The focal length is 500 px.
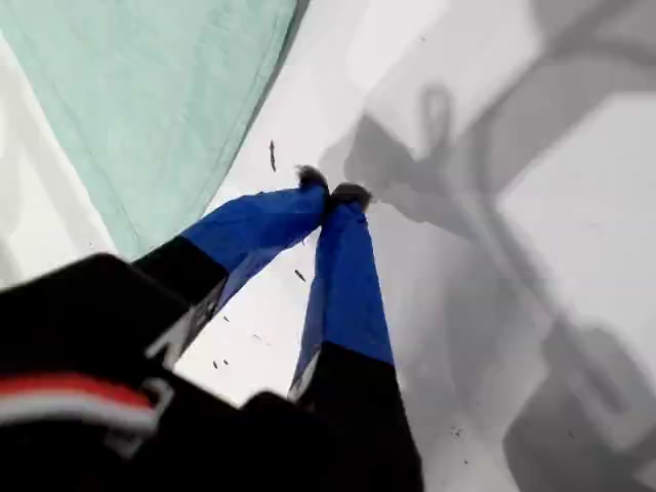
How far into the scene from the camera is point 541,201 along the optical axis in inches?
5.80

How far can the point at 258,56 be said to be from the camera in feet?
0.673

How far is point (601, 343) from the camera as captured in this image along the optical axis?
0.151 meters

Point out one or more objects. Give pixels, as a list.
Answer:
- shirt (145, 92)

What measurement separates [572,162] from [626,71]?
1.00 inches

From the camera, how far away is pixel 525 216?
0.152 meters

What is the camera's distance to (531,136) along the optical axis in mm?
142

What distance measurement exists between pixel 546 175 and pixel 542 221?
1.4 centimetres

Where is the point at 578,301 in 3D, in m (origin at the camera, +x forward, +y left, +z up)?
(0.151, -0.075, -0.017)

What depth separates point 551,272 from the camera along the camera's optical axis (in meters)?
0.153

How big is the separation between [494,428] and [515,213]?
84 mm

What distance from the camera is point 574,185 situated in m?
0.140

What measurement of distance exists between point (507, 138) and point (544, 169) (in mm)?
14

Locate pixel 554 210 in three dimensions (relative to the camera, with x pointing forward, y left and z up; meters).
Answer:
(0.146, -0.066, 0.010)

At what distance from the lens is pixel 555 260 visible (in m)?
0.151
